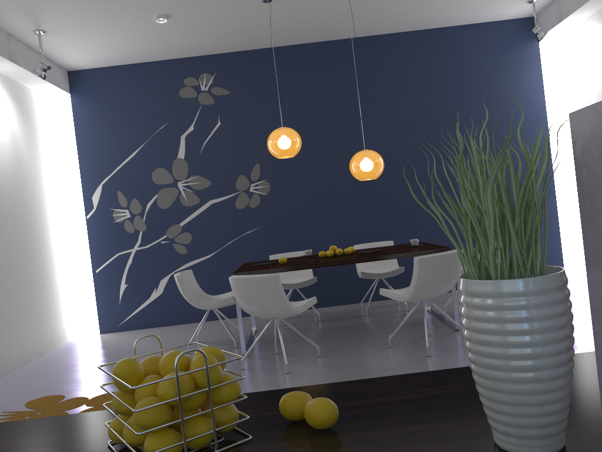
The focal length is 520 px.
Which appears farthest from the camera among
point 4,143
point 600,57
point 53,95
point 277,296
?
point 53,95

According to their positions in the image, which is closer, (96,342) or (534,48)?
(96,342)

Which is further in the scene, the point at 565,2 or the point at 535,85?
the point at 535,85

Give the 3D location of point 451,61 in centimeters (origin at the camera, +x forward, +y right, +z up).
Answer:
(690, 199, 218)

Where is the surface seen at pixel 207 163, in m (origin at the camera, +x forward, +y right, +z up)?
(6.90, -1.23, 0.82)

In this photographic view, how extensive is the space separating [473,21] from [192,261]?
4.85 meters

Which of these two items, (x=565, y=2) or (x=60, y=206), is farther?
(x=60, y=206)

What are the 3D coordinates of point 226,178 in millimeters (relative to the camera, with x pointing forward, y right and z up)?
(6905, -985, 635)

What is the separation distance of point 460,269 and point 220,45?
164 inches

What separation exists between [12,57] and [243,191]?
2988mm

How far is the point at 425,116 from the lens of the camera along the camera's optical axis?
22.7ft

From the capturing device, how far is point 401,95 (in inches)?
272

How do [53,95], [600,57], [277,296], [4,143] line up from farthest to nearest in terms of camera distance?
[53,95] > [600,57] > [4,143] > [277,296]

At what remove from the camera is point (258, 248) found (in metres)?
6.92

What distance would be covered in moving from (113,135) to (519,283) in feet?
22.7

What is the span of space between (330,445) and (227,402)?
180 mm

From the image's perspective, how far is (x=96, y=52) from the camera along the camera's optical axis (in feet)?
20.7

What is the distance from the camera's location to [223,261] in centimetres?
692

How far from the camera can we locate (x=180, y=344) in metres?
5.73

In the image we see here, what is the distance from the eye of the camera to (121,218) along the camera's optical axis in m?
6.91

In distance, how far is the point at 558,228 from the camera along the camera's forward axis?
22.8ft

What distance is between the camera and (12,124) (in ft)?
19.4

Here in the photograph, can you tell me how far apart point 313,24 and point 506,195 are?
238 inches
